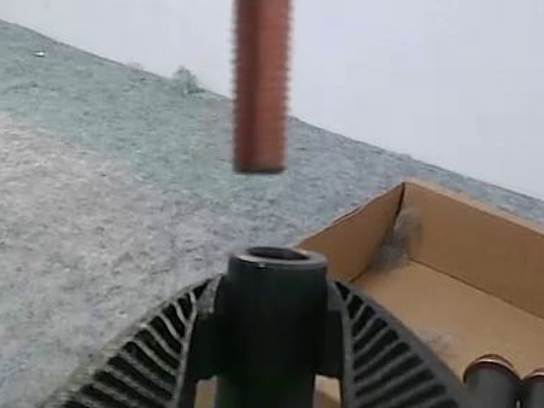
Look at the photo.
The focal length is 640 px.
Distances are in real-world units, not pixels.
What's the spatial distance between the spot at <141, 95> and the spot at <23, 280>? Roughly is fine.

26 centimetres

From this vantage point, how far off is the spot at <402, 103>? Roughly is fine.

44 centimetres

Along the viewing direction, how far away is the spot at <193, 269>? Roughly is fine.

29 centimetres

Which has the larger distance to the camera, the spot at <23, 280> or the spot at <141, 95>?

the spot at <141, 95>

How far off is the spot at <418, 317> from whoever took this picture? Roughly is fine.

27 centimetres

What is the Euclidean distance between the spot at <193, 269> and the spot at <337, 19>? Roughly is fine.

23 centimetres

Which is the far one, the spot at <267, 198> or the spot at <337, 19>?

the spot at <337, 19>

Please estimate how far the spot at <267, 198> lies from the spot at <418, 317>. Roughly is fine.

12 centimetres

